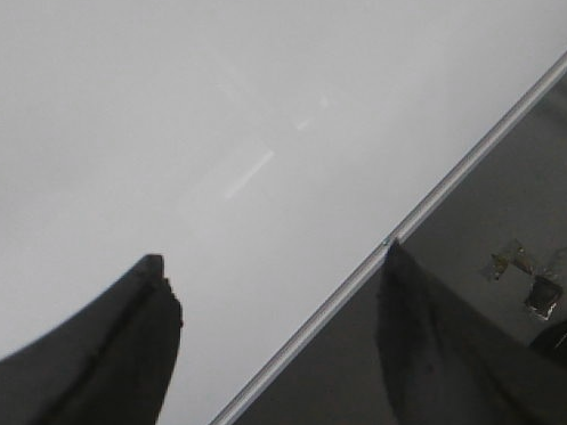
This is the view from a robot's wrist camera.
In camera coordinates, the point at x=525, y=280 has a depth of 1.10 m.
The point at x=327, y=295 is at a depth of 0.45 m.
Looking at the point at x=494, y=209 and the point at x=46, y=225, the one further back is the point at x=494, y=209.
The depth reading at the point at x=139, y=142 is 0.32 m.
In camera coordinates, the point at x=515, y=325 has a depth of 1.08 m.
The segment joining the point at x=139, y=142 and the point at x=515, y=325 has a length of 0.95 m.
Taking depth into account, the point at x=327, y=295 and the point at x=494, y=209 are 0.81 m apart.
